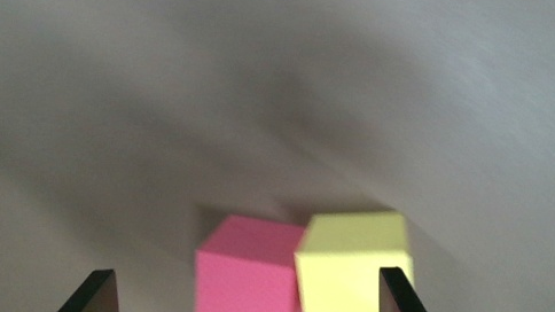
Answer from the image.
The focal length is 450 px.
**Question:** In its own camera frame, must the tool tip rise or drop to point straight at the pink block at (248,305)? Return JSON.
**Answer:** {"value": "down"}

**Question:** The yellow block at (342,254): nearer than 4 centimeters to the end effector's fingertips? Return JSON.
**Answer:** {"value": false}

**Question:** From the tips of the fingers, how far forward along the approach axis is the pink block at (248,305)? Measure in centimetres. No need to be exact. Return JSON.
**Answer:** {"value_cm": 9}

